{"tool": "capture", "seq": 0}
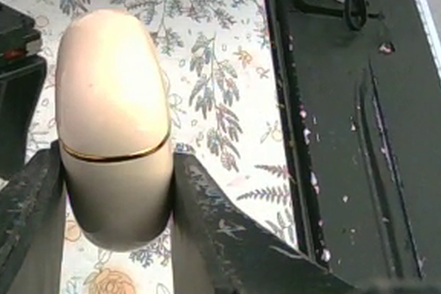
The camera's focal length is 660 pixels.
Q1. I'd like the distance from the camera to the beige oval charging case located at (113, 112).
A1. Approximately 0.124 m

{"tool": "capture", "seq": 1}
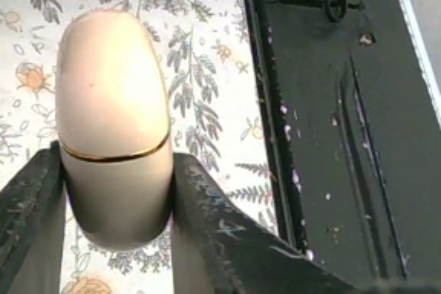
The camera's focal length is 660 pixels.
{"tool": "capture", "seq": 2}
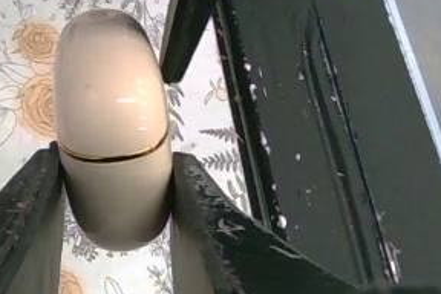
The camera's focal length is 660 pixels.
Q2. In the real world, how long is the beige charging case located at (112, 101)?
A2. Approximately 0.050 m

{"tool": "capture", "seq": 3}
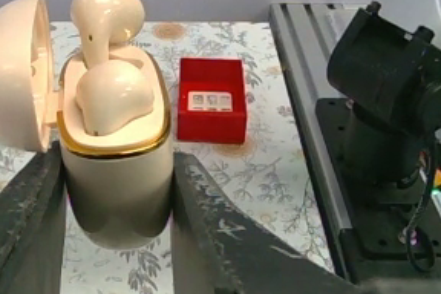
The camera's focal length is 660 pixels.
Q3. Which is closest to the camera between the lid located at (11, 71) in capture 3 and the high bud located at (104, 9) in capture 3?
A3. The lid

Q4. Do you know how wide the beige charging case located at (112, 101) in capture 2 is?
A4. Approximately 0.022 m

